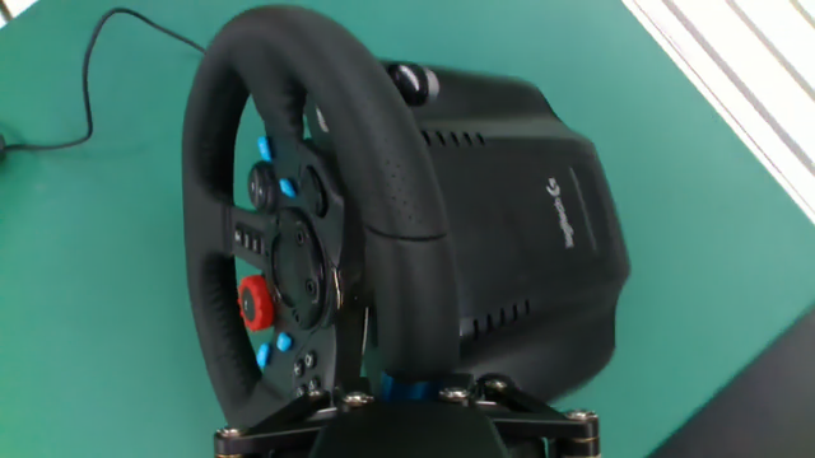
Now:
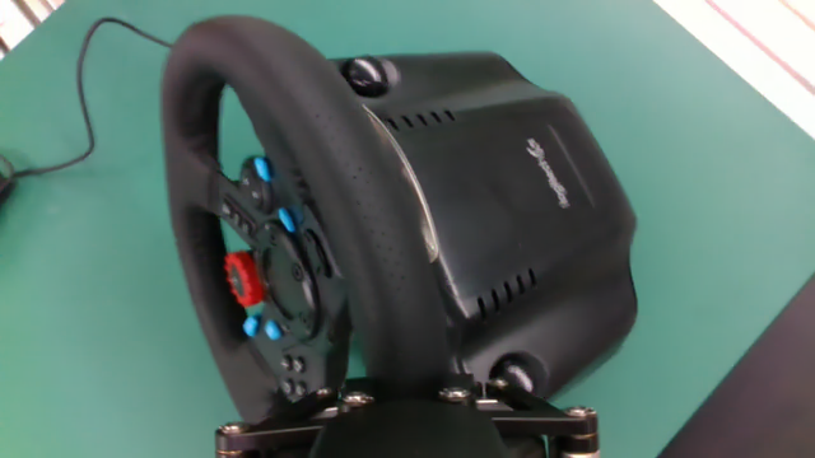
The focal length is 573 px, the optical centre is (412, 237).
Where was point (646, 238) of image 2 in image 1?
[630, 291]
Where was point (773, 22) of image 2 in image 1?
[781, 93]
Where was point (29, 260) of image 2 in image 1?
[16, 237]
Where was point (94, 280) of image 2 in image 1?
[80, 266]
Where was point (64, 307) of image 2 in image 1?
[47, 289]
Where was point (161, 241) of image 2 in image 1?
[151, 235]
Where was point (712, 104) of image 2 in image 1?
[710, 168]
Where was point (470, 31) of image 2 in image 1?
[483, 63]
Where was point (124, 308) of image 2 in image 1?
[107, 298]
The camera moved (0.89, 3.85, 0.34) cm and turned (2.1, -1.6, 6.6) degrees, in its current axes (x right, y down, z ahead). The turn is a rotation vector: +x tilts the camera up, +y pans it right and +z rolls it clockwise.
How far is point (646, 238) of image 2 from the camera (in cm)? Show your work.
In image 1: (630, 291)
Lens distortion: small
Without the rotation = (630, 291) rotated by (-2.1, 1.6, -6.6) degrees = (655, 286)
Shift in y = 286 - 238 = 48 px
Pixels from centre = 286 - 237 = 49 px
Depth = (focal length · move down - pixels from centre · move ahead) / shift = (573 · 3.85 - 49 · 0.34) / 48 = (2206.05 - 16.66) / 48 = 2189.39 / 48 = 45.6 cm
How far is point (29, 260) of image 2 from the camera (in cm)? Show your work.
In image 1: (16, 237)
Lens distortion: small
Without the rotation = (16, 237) rotated by (-2.1, 1.6, -6.6) degrees = (42, 302)
Shift in y = 302 - 260 = 42 px
Pixels from centre = 302 - 237 = 65 px
Depth = (focal length · move down - pixels from centre · move ahead) / shift = (573 · 3.85 - 65 · 0.34) / 42 = (2206.05 - 22.1) / 42 = 2183.95 / 42 = 52.0 cm
